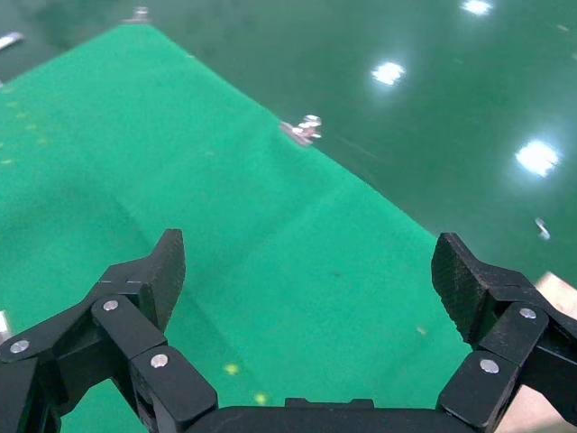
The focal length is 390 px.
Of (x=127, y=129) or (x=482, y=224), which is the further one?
(x=127, y=129)

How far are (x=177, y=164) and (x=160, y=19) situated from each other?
49.7 cm

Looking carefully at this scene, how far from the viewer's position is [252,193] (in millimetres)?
678

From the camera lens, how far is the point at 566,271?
52.7 centimetres

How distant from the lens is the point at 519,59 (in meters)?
0.723

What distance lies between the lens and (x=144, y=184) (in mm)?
739

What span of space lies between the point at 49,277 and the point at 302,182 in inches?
18.28

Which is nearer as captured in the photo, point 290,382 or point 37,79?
point 290,382

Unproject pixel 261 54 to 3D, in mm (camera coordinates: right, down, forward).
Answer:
(-58, -356, 866)

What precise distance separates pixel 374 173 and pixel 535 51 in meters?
0.395

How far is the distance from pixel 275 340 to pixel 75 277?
370mm

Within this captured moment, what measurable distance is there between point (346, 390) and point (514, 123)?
20.14 inches

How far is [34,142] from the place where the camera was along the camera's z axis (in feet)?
2.810

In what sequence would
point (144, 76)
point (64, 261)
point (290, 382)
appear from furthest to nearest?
1. point (144, 76)
2. point (64, 261)
3. point (290, 382)

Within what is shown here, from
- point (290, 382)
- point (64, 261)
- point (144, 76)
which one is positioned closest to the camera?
point (290, 382)

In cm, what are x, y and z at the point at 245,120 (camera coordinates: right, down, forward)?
(-8.4, -18.9, 77.7)

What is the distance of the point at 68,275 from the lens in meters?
0.665

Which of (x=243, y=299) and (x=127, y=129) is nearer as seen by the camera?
(x=243, y=299)

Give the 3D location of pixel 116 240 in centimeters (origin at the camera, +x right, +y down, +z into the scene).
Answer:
(-30.1, 4.2, 68.6)

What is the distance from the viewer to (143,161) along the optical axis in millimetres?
771

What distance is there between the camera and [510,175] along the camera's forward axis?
0.611 metres

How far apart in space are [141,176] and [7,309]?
12.52 inches

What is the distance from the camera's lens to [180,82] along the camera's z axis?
876 millimetres
